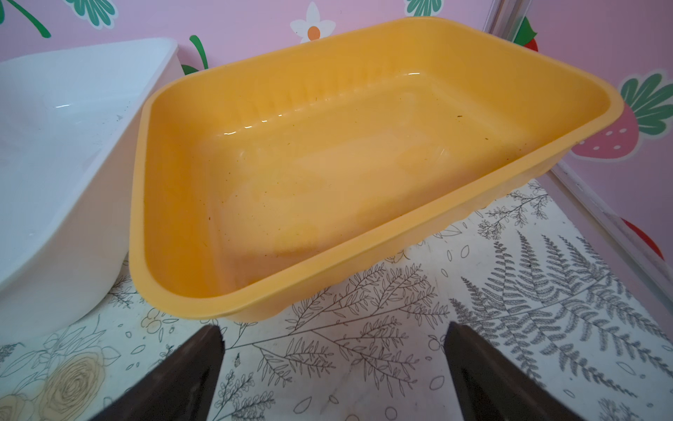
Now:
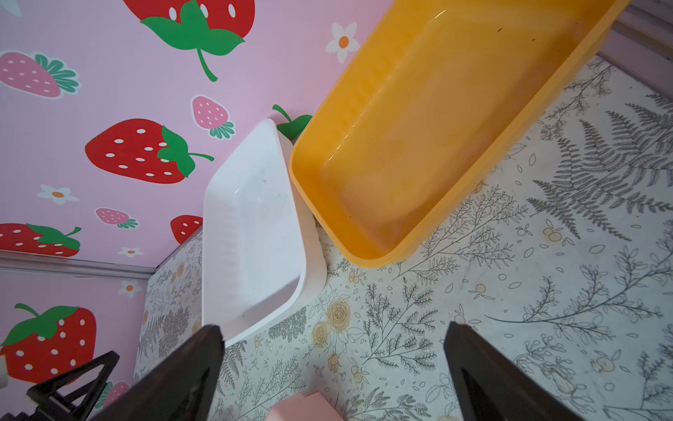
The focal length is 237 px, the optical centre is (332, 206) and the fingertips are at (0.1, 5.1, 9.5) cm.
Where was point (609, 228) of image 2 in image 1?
[539, 383]
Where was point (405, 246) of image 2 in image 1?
[256, 295]
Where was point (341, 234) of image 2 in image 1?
[157, 235]
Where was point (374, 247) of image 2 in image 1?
[211, 279]
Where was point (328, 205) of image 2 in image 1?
[179, 185]
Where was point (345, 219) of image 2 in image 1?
[196, 218]
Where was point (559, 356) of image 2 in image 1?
out of view
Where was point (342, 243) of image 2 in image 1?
[145, 249]
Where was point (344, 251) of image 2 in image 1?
[138, 264]
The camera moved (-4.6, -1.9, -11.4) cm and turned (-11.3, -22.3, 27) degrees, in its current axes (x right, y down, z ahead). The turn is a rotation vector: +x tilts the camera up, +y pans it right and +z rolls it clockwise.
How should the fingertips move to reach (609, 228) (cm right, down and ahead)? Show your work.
Same point in image 1: (539, 383)
Lens distortion: small
Without the rotation = (539, 383) rotated by (11.3, 22.3, -27) degrees = (861, 217)
Parallax in x = 861 - 609 = 252 px
Pixels from centre = 861 - 332 = 529 px
Depth = (focal length * move right - pixels from centre * move ahead) / parallax = (237 * (-4.6) - 529 * (-11.4)) / 252 = (-1090.2 - (-6030.6)) / 252 = 4940.4 / 252 = 19.6 cm
Right of the camera ≈ 23.1 cm
Down from the camera ≈ 1.7 cm
From the fingertips = (right, down, depth) - fingertips = (23.1, 1.7, 19.6) - (0.1, 5.1, 9.5) = (23.0, -3.4, 10.1) cm
If I closed now, would that point be between the fingertips? no
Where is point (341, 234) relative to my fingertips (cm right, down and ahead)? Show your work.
Same point in image 1: (157, 235)
Lens distortion: small
Without the rotation = (157, 235) rotated by (11.3, 22.3, -27) degrees = (288, 232)
Parallax in x = 288 - 341 = -53 px
Pixels from centre = 288 - 332 = -44 px
Depth = (focal length * move right - pixels from centre * move ahead) / parallax = (237 * (-4.6) - (-44) * (-11.4)) / (-53) = (-1090.2 - 501.6) / (-53) = -1591.8 / (-53) = 30.0 cm
Right of the camera ≈ 1.2 cm
Down from the camera ≈ 3.3 cm
From the fingertips = (right, down, depth) - fingertips = (1.2, 3.3, 30.0) - (0.1, 5.1, 9.5) = (1.1, -1.8, 20.5) cm
If I closed now, would that point be between the fingertips? no
